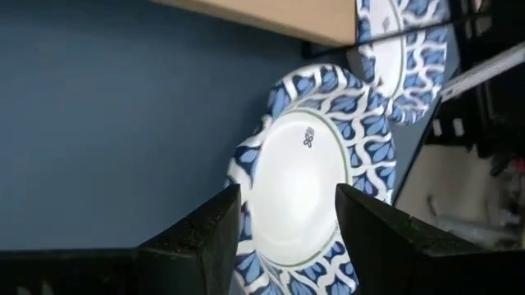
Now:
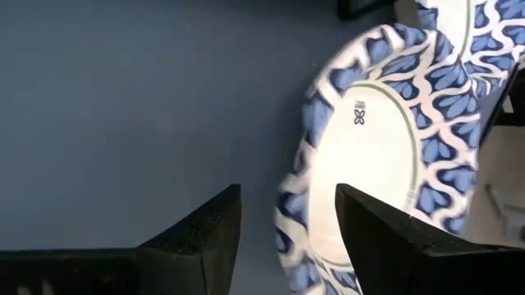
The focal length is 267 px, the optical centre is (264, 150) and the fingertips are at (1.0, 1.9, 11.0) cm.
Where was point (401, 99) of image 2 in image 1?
[341, 137]
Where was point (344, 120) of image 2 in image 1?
[295, 139]
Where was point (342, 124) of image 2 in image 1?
[294, 141]
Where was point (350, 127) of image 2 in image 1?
[300, 146]
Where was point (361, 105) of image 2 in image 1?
[311, 131]
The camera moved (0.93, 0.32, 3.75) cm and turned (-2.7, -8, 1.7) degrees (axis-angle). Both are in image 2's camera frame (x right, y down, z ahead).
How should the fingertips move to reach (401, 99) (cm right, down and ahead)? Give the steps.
In image 1: (341, 137)
Lens distortion: too large to triangulate
Estimated depth ≈ 19.4 cm
Right of the camera = (x - centre x) * depth / focal length = (401 - 264) * 19.4 / 267 = 10.0 cm
Down from the camera = (y - centre y) * depth / focal length = (99 - 150) * 19.4 / 267 = -3.7 cm
From the fingertips = (right, down, depth) - fingertips = (10.0, -3.7, 19.4) - (1.0, 1.9, 11.0) = (9.0, -5.6, 8.4) cm
Is that point where the fingertips would close? no
